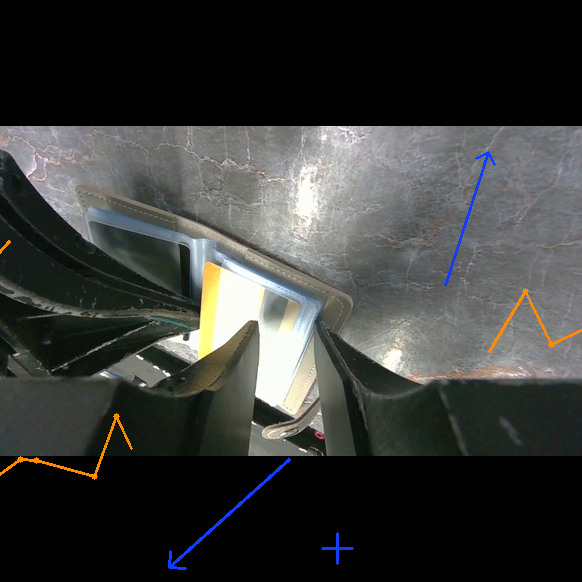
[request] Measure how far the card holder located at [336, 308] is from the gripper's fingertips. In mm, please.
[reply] Looks like 26 millimeters.
